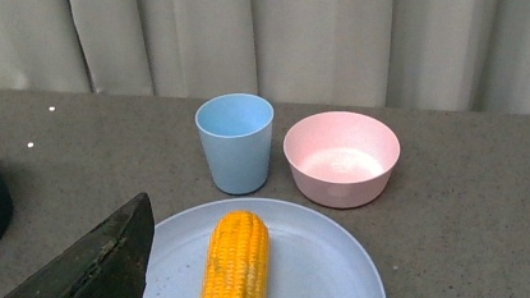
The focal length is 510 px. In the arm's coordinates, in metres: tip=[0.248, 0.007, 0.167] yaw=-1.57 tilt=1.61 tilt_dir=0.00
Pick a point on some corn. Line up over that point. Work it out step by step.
Corn: at (234, 293)
Spot straight below the gripper: below the image
Error right in the image ~ -0.066 m
Error up in the image ~ 0.174 m
Image right, in the arm's axes = (cos(yaw), sin(yaw)) = (cos(-1.57), sin(-1.57)) = (0.001, -1.000)
Image up, in the arm's axes = (-sin(yaw), cos(yaw)) = (1.000, 0.001)
Move = error right * image right + error up * image up = -0.066 * (0.001, -1.000) + 0.174 * (1.000, 0.001) = (0.174, 0.066) m
Goal = tip + move = (0.248, 0.007) + (0.174, 0.066) = (0.422, 0.073) m
Distance to move = sqrt(0.174**2 + 0.066**2) = 0.186 m
Lined up before moving (within 0.02 m)? 0.186 >= 0.02, so no
